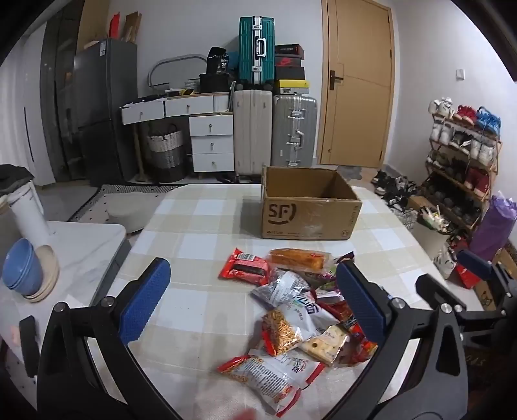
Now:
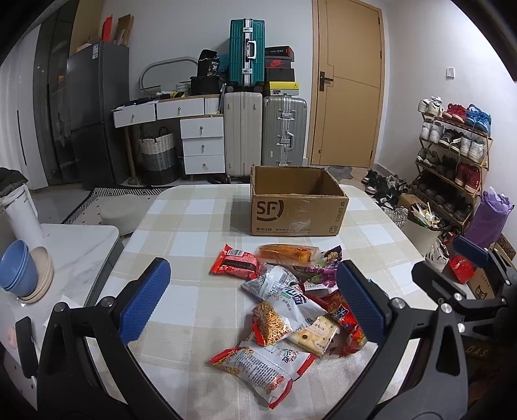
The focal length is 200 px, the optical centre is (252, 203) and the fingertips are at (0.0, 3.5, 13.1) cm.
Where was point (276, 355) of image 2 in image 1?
[286, 365]
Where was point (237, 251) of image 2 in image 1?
[247, 255]
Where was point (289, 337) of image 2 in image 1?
[300, 346]
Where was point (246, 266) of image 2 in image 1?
[256, 271]
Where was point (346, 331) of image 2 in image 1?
[356, 340]
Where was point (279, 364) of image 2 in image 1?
[288, 374]
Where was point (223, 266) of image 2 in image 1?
[232, 271]
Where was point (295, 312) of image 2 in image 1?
[307, 322]
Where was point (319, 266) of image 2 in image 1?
[331, 272]
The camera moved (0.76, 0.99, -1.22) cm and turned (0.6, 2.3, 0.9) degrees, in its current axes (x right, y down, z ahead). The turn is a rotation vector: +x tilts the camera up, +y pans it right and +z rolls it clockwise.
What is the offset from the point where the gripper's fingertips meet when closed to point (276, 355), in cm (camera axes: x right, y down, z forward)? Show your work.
Match in image 1: (286, 365)
Lens distortion: too large to triangulate
Depth ≈ 19.4 cm
Right of the camera ≈ 3.1 cm
Down from the camera ≈ 19.1 cm
From the fingertips = (right, down, depth) − fingertips = (3.1, 19.1, 19.4) − (0.0, 3.5, 13.1) = (3.1, 15.6, 6.3) cm
Between the fingers? no
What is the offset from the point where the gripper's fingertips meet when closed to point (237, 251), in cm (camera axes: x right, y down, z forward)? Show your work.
Match in image 1: (247, 255)
Lens distortion: small
Corrected for the turn = (247, 255) rotated by (-0.6, -2.3, -0.9) degrees = (240, 257)
Disparity in y = 257 − 251 = 6 px, too small to triangulate
Depth ≈ 37.7 cm
Right of the camera ≈ -2.9 cm
Down from the camera ≈ 9.4 cm
From the fingertips = (right, down, depth) − fingertips = (-2.9, 9.4, 37.7) − (0.0, 3.5, 13.1) = (-2.9, 5.9, 24.6) cm
Between the fingers? no
